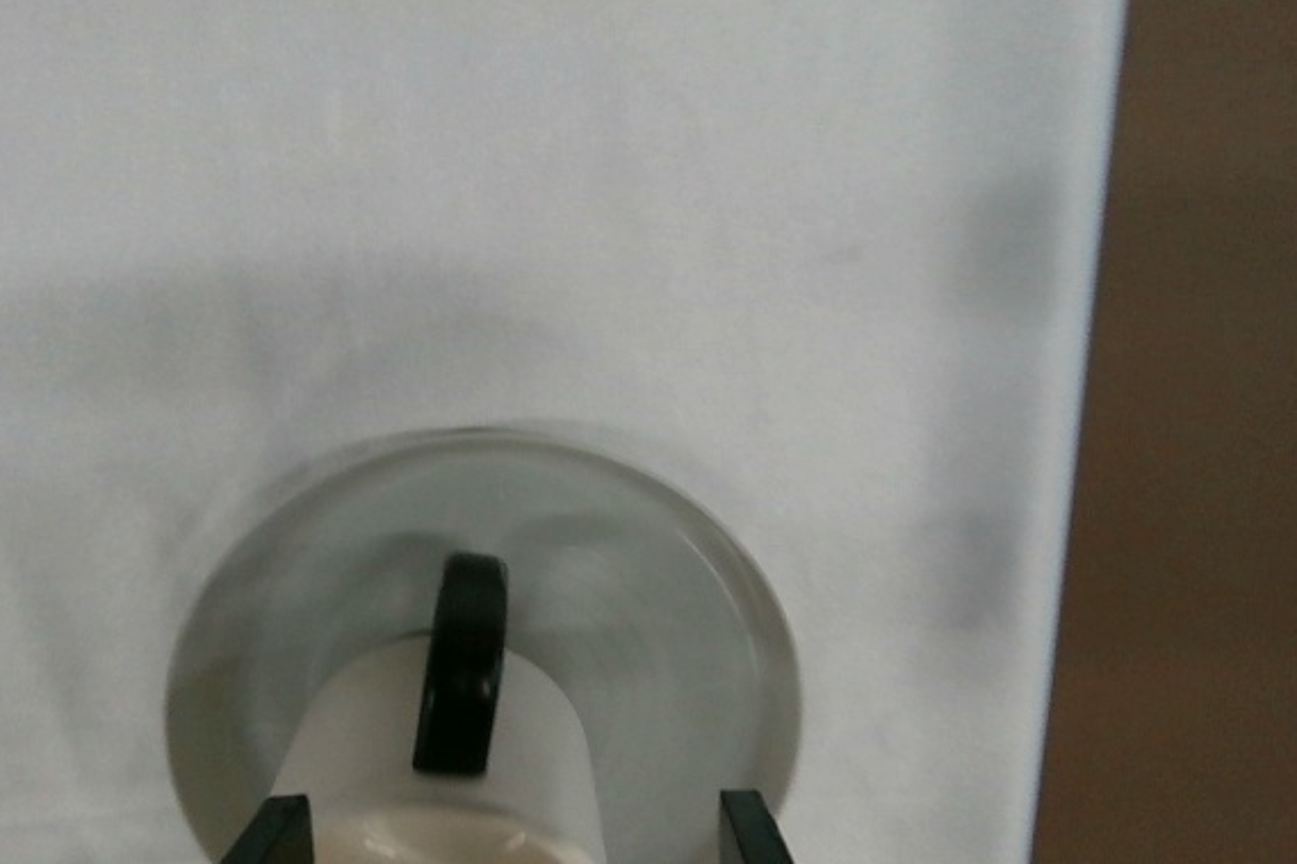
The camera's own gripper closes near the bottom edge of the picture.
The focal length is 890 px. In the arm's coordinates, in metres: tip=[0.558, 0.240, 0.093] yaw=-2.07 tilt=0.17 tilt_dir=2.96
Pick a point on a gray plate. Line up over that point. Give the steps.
Gray plate: pixel (641, 607)
Going straight down, the gripper lands at: (514, 621)
Error right in the image ≈ 0.037 m
Error up in the image ≈ 0.003 m
Image right, in the arm's axes = (cos(yaw), sin(yaw)) = (cos(-2.07), sin(-2.07)) = (-0.479, -0.878)
Image up, in the arm's axes = (-sin(yaw), cos(yaw)) = (0.878, -0.479)
Move = error right × image right + error up × image up = 0.037 × (-0.479, -0.878) + 0.003 × (0.878, -0.479) = (-0.015, -0.034) m
New position = tip + move = (0.558, 0.240) + (-0.015, -0.034) = (0.543, 0.206) m
Distance to move = √((-0.015)² + (-0.034)²) = 0.037 m
Lined up already (within 0.02 m)? 0.037 ≥ 0.02, so no
